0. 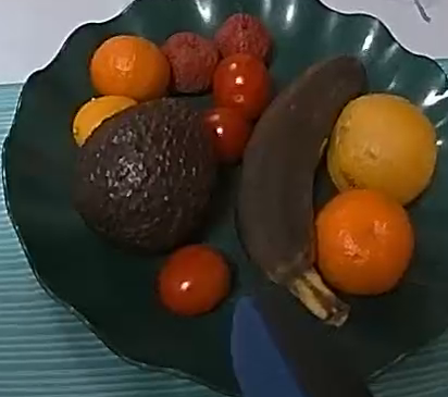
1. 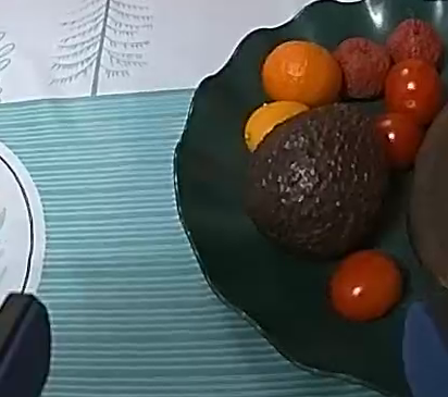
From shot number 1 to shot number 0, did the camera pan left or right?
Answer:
Right
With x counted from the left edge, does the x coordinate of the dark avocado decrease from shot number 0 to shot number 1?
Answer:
No
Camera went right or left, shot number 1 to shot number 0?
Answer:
Right
